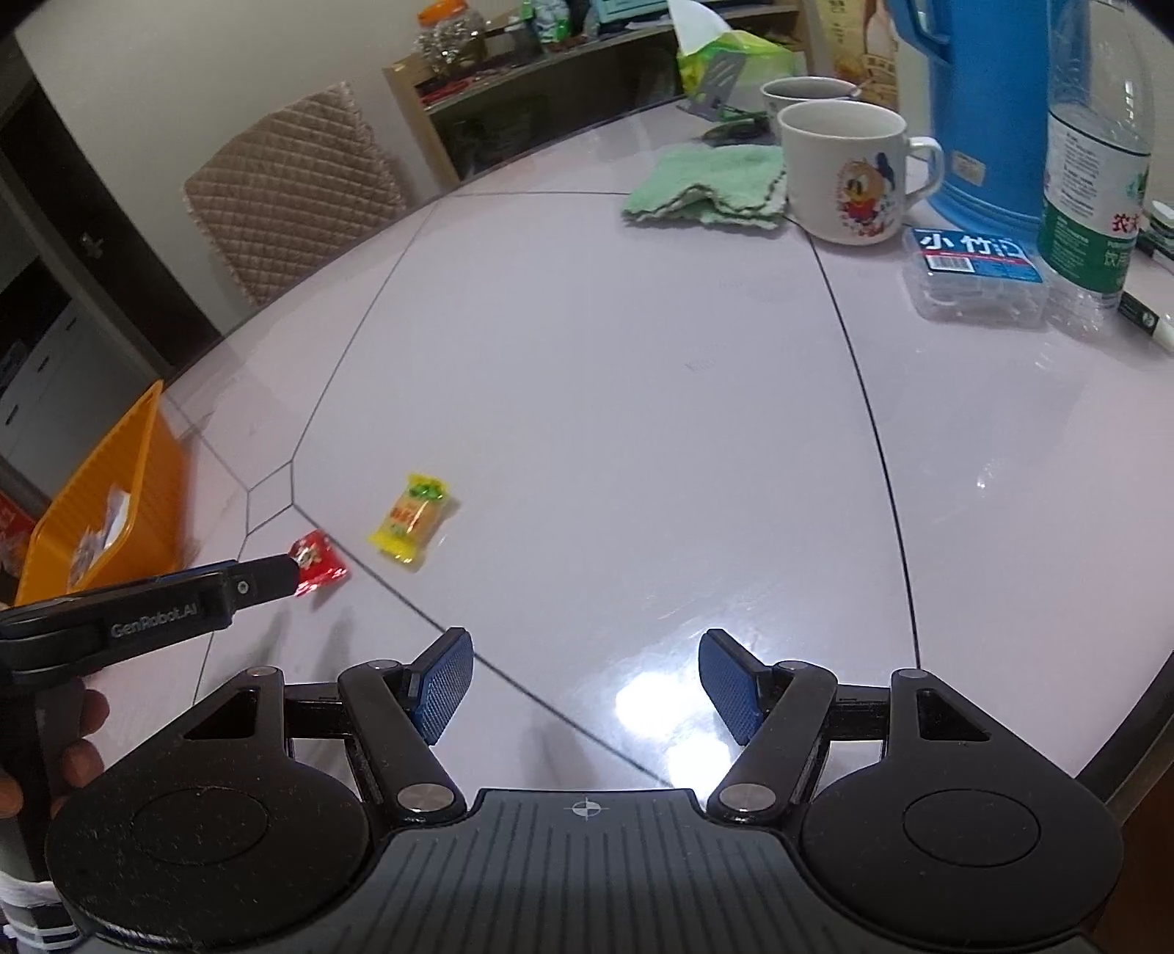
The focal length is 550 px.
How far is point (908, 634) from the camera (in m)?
0.181
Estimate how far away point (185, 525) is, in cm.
36.6
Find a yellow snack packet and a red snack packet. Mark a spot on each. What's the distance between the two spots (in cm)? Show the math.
Yellow snack packet: pixel (413, 518), depth ≈ 26.8 cm
Red snack packet: pixel (320, 568), depth ≈ 26.8 cm
Difference across the image ≈ 6.2 cm
Depth difference = 26.8 - 26.8 = 0.0 cm
Straight-line distance = √(difference across the image² + depth difference²) = √(6.2² + 0.0²) = 6.2 cm
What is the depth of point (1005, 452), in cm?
20.3
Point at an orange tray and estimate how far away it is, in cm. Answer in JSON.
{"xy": [140, 455], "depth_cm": 32.6}
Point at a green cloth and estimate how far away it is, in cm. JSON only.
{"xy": [727, 183], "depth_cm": 34.0}
